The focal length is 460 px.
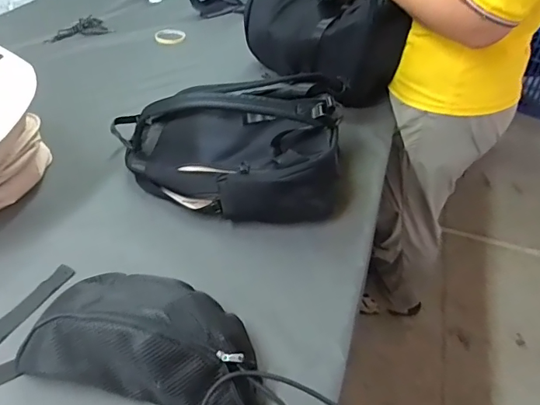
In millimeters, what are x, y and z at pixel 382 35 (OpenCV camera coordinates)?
(236, -357, 1000)

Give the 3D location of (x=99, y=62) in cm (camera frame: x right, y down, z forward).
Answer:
(-49.8, -40.7, 127.7)

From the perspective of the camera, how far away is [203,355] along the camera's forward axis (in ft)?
1.589

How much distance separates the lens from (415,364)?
4.711ft

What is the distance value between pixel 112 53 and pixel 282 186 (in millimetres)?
929

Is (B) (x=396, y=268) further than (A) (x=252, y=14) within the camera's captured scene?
Yes

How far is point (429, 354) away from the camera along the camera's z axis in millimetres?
1467

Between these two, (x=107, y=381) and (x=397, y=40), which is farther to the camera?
(x=397, y=40)

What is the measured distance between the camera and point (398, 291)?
4.892 ft

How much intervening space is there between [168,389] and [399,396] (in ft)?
3.485

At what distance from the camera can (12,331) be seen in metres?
0.540

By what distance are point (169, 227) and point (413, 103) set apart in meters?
0.613

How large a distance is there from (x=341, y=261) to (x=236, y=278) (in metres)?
0.152

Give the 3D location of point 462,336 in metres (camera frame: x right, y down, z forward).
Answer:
(0.611, 0.430, 1.580)

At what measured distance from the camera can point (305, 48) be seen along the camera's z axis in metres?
1.048

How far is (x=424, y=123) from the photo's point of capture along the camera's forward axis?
104.4 centimetres

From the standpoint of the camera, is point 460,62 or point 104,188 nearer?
point 104,188

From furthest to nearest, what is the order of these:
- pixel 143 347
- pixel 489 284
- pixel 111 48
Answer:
pixel 489 284, pixel 111 48, pixel 143 347

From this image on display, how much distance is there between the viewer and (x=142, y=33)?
55.63 inches

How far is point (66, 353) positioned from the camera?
1.614 ft

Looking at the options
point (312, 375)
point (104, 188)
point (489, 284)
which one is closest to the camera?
point (312, 375)

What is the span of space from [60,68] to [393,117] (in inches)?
35.17

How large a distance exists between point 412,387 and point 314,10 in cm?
106.8
